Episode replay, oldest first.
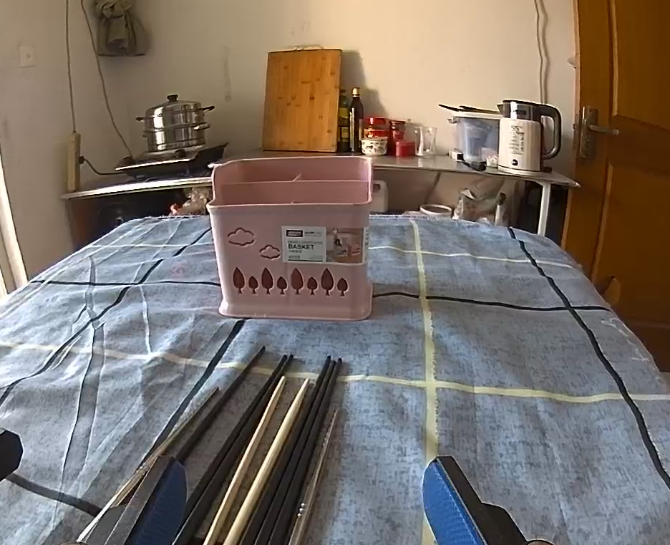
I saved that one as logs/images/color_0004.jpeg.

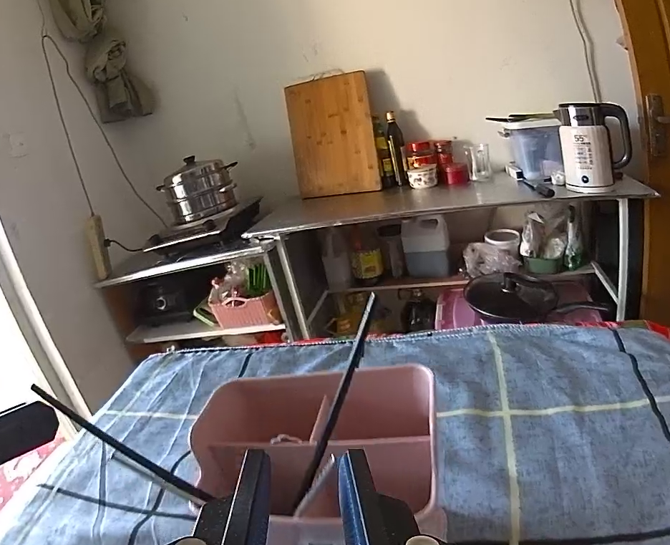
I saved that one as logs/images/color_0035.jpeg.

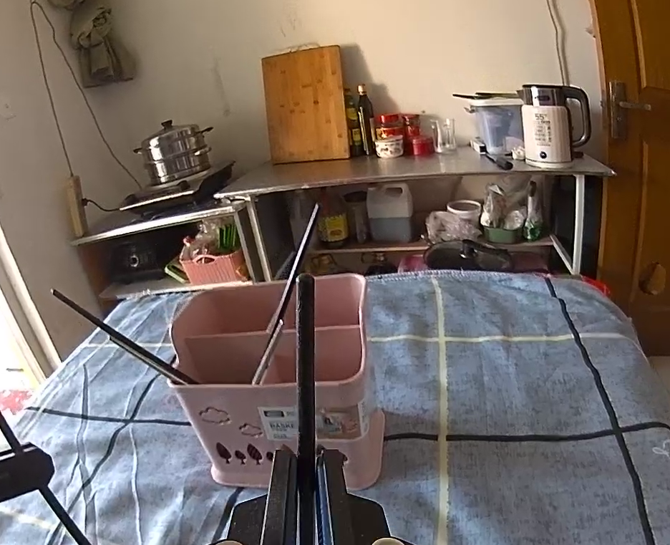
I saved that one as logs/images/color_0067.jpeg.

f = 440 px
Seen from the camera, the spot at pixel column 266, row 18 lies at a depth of 1.51 meters.
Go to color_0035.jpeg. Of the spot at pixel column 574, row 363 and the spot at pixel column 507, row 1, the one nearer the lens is the spot at pixel column 574, row 363.
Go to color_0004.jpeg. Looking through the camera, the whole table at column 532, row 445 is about 0.24 meters away.
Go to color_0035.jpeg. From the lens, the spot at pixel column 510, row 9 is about 1.27 meters away.
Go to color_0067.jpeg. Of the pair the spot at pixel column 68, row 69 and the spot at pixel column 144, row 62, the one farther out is the spot at pixel column 144, row 62.
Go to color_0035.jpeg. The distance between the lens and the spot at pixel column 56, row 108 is 1.33 meters.
